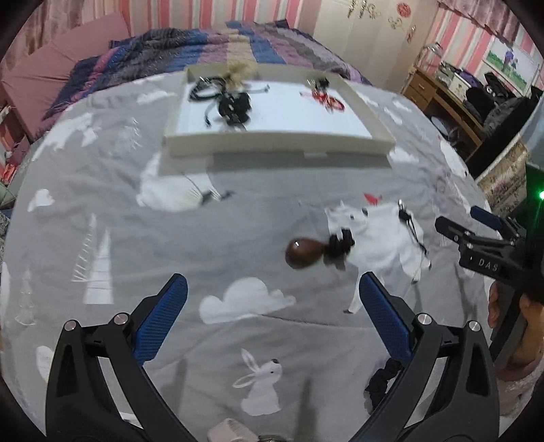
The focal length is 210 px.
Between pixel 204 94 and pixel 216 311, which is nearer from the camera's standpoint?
pixel 216 311

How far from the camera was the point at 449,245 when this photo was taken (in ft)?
0.768

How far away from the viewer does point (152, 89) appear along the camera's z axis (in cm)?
30.0

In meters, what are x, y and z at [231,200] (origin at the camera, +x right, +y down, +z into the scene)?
(-0.041, -0.017, 0.211)

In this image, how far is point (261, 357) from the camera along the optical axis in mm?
143

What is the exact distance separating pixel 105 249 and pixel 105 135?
0.647 feet

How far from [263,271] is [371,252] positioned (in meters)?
0.118

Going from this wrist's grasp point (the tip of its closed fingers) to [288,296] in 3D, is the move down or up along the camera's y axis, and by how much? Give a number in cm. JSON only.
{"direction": "down", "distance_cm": 3.4}

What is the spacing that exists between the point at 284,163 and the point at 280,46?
1445 millimetres

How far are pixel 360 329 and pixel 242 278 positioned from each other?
0.121m

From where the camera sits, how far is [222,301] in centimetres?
16.2

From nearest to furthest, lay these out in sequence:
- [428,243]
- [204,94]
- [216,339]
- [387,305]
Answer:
[387,305] → [216,339] → [428,243] → [204,94]

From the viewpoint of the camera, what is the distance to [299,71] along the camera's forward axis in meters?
0.362

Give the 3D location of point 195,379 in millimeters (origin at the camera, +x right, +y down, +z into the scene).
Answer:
(-62, 131, 124)

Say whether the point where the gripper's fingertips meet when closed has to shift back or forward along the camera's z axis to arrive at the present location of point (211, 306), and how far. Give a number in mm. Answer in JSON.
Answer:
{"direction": "forward", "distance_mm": 27}

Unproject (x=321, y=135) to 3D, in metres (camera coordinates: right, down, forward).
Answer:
(0.062, -0.101, 0.241)

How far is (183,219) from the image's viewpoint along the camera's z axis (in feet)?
0.630

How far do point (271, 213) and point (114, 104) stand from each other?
0.370 m

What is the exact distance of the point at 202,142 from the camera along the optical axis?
0.217 m

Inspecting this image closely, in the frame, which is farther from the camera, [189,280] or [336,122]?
[336,122]

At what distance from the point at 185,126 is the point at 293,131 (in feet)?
0.495

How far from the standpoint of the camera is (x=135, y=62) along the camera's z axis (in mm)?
874

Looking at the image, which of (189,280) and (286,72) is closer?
(189,280)

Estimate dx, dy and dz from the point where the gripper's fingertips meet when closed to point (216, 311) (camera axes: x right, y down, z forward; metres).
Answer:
(-0.045, 0.043, 0.026)

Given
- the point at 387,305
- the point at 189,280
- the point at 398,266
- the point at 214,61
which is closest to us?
the point at 387,305

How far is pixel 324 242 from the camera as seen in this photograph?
20.3 cm

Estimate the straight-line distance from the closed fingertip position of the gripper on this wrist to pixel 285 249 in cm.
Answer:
6.5
